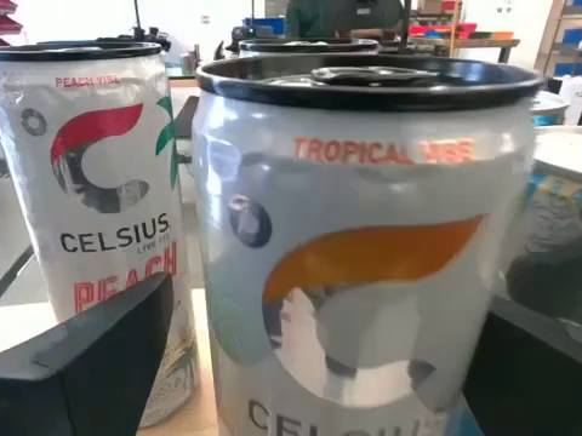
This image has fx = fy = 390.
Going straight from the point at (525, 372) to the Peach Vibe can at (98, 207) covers 12 cm.
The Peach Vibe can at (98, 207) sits 12 cm from the camera.
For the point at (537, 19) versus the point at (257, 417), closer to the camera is the point at (257, 417).
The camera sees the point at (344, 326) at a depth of 6 cm.
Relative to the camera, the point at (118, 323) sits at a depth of 7 cm.
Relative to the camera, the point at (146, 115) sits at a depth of 12 cm.
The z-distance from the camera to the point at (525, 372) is 8 cm.
